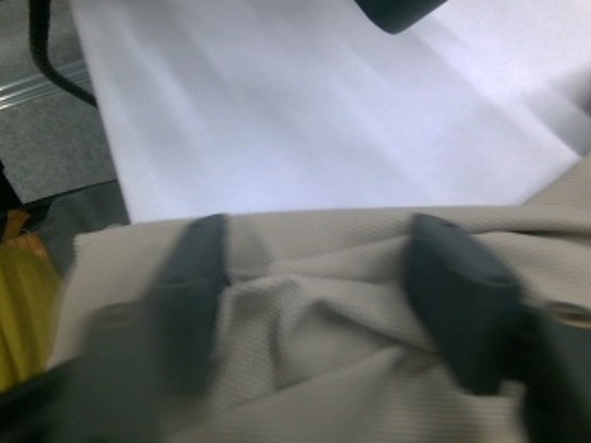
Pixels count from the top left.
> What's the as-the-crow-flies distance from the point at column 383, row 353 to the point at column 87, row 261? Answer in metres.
0.076 meters
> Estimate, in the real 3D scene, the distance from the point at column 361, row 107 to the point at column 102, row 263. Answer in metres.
0.100 meters
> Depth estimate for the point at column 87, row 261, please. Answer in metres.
0.101 meters
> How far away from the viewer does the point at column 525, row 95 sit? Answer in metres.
0.149 meters
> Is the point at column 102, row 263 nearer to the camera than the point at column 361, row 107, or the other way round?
The point at column 102, row 263
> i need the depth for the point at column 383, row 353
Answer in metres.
0.086 meters
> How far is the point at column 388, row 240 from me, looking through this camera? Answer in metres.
0.097 meters
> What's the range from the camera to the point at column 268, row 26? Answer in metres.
0.159 meters
